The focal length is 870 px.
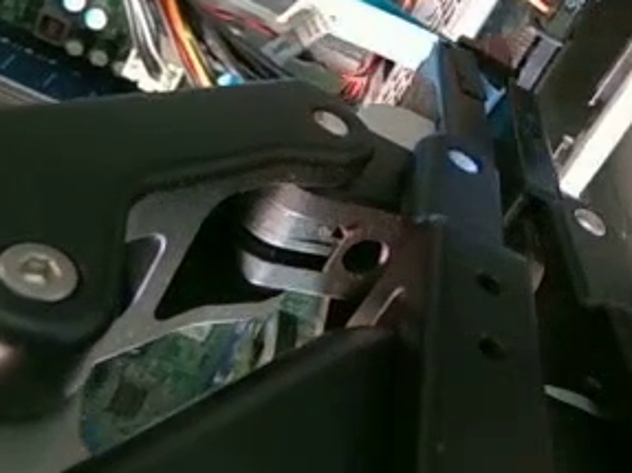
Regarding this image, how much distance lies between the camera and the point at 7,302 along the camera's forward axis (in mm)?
71

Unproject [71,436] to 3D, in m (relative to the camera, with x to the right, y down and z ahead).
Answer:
(-0.020, 0.017, 0.076)

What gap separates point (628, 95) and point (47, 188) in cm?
13.7

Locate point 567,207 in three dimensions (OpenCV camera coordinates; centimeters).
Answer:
(3.7, -0.4, 12.4)

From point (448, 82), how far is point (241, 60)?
0.480ft

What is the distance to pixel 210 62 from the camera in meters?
0.279

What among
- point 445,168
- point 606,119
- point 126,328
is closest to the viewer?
point 126,328

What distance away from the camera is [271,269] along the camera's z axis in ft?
0.363

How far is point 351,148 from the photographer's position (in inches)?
4.44

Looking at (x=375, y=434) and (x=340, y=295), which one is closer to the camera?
(x=375, y=434)

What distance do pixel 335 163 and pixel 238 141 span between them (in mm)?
14

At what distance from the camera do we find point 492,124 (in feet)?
0.464

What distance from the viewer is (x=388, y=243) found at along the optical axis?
0.115 m

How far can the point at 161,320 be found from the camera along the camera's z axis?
10.2 cm

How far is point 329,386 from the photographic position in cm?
8.1

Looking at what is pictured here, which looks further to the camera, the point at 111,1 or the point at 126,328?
the point at 111,1

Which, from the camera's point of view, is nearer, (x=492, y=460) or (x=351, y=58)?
(x=492, y=460)

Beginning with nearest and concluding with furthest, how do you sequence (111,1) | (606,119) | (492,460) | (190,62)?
(492,460) → (606,119) → (190,62) → (111,1)

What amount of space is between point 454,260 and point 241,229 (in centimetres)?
3.0

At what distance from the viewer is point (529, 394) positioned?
80 millimetres

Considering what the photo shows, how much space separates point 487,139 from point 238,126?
4.6 centimetres

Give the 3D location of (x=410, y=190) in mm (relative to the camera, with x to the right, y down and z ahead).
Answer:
(12, -6, 113)
